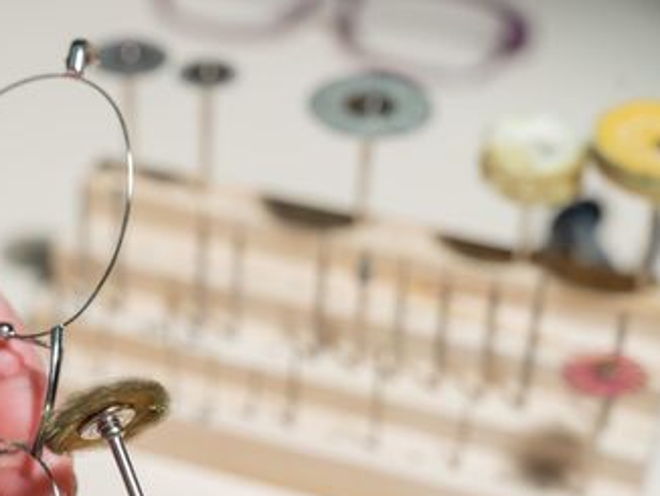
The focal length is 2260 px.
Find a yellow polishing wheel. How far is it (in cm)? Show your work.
Pixel: (533, 158)
Endpoints: (484, 142), (580, 175)
Size in the image = sqrt((580 - 484)**2 + (175 - 142)**2) = 102 px
True size ~ 2.3 cm
Distance = focal length * true size / size in the image = 2260 * 2.3 / 102 = 51.0 cm
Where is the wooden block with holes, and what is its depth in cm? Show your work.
Pixel: (383, 361)
Endpoints: (55, 264), (650, 446)
Size in the image = sqrt((650 - 55)**2 + (446 - 264)**2) = 622 px
True size ~ 14.7 cm
Distance = focal length * true size / size in the image = 2260 * 14.7 / 622 = 53.4 cm
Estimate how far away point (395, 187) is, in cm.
61.1
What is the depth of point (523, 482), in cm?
51.5
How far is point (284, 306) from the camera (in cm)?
54.2
